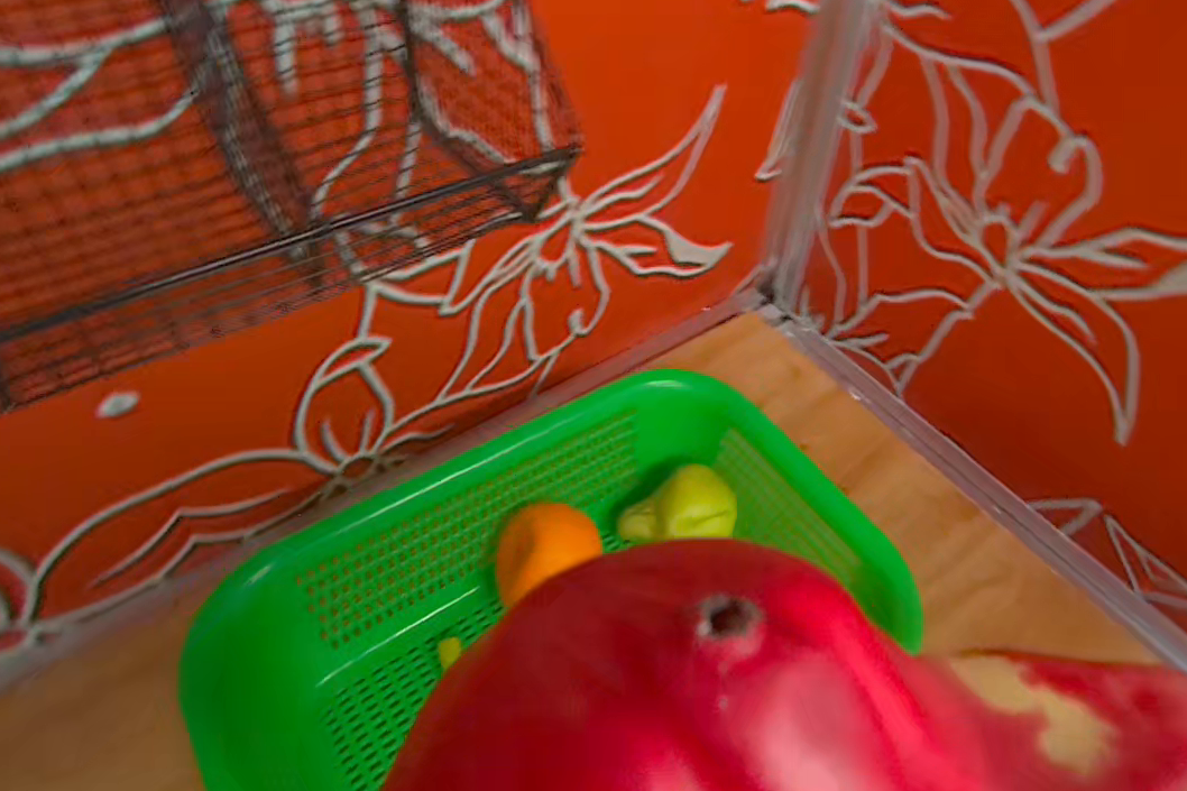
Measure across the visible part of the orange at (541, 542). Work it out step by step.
Actual span ≈ 6.9 cm
Endpoints: (496, 569), (586, 516)
Apparent span = √((586 - 496)² + (569 - 516)²) = 104 px
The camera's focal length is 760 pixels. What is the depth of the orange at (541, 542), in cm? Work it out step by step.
Depth = focal length × actual span / apparent span = 760 × 6.9 / 104 = 50.4 cm
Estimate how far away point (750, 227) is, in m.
0.766
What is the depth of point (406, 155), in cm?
47.2
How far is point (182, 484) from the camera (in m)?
0.501
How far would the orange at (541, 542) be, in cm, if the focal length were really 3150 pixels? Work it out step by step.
Depth = focal length × actual span / apparent span = 3150 × 6.9 / 104 = 209.0 cm
